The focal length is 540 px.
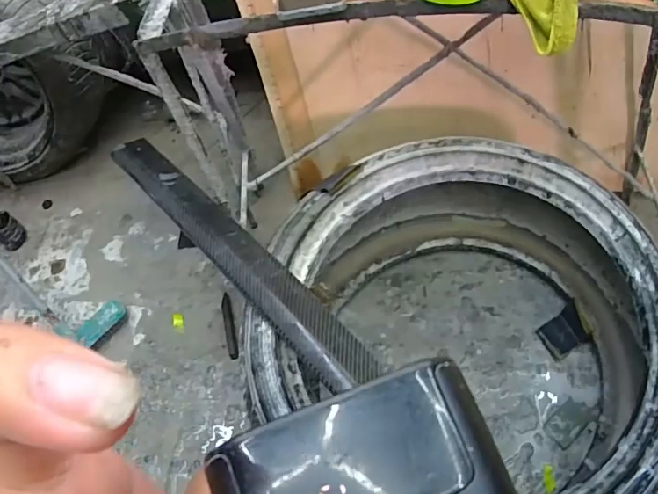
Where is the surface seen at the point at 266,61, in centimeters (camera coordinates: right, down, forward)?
(-9.2, -32.6, 90.8)

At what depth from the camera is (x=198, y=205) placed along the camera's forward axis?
81.3 cm

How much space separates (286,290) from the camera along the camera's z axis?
0.730 m

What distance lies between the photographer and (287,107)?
38.06 inches

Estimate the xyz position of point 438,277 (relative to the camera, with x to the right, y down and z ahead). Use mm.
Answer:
(209, 51, 1004)

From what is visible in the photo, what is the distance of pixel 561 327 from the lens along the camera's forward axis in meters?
0.902

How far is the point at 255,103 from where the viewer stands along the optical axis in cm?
131.5

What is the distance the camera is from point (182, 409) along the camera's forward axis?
91.1 centimetres

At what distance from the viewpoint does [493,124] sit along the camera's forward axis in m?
0.981

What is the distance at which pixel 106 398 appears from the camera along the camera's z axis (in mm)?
57

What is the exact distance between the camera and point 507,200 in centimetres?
98.9
